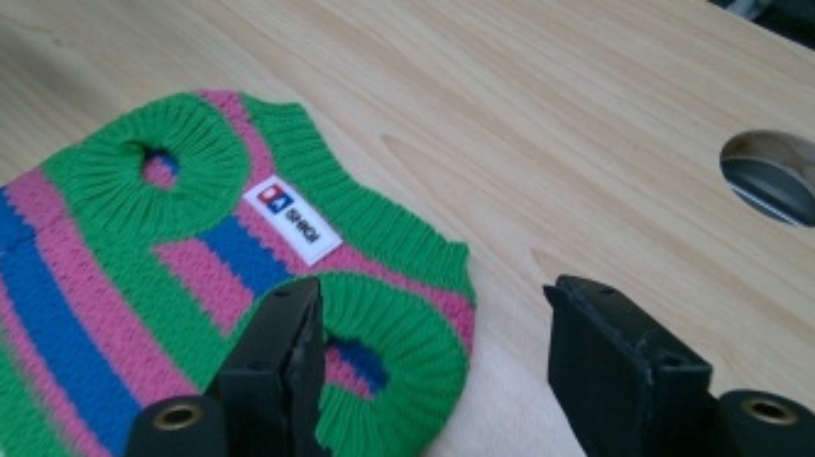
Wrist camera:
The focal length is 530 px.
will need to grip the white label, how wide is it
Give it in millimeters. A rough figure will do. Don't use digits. Fifteen millimetres
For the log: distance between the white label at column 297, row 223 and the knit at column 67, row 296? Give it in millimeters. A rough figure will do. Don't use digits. Seventy-six millimetres
